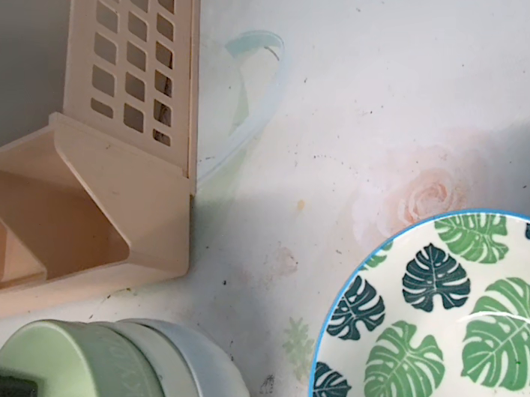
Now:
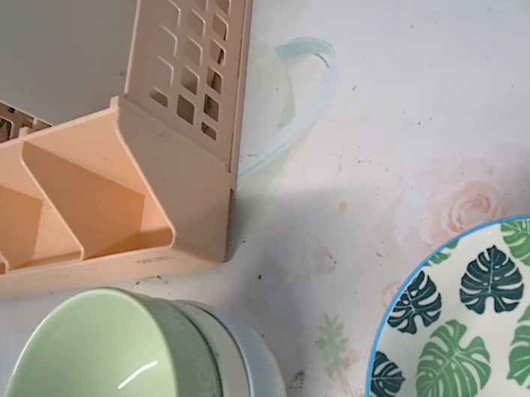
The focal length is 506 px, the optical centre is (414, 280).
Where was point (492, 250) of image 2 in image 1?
[429, 248]
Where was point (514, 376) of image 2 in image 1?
[468, 373]
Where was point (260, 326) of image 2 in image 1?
[228, 333]
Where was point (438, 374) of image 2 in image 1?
[390, 377]
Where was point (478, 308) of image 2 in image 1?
[426, 307]
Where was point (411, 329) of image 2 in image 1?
[353, 335]
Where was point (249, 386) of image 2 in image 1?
out of view
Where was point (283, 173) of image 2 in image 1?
[241, 174]
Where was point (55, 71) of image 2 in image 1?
out of view
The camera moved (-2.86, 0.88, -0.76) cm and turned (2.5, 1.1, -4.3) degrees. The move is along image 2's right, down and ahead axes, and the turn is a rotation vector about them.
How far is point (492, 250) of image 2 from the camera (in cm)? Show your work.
Same point in image 1: (429, 248)
Lens distortion: small
Without the rotation = (429, 248) rotated by (-2.5, -1.1, 4.3) degrees = (421, 271)
Disparity in x = 421 - 492 = -71 px
Pixels from centre = 421 - 414 = 7 px
Depth = (focal length * move right - pixels from centre * move ahead) / disparity = (506 * (-2.86) - 7 * (-0.76)) / (-71) = (-1447.16 - (-5.32)) / (-71) = -1441.84 / (-71) = 20.3 cm
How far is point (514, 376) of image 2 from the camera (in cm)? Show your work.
Same point in image 1: (468, 373)
Lens distortion: small, but non-square pixels can throw off triangulation
Depth ~ 22.9 cm
